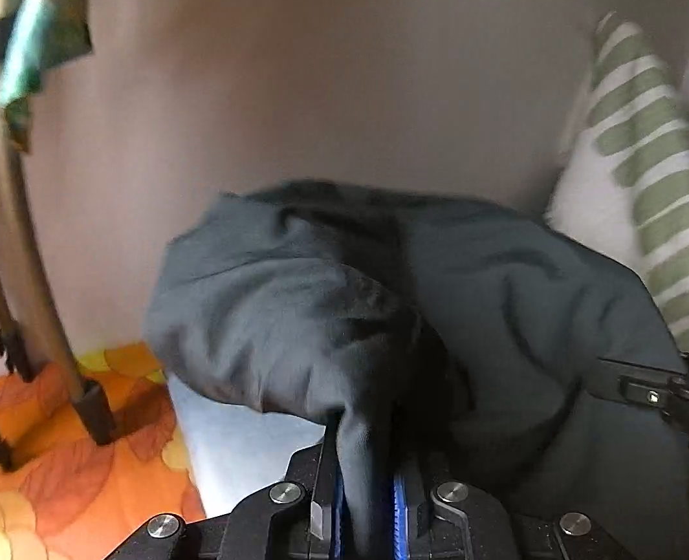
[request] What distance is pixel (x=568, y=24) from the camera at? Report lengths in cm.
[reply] 30.8 cm
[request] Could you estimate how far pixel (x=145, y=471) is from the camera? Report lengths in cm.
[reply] 20.4 cm
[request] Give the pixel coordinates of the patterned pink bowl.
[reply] This photo doesn't show any patterned pink bowl.
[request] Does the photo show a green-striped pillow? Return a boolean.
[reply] true
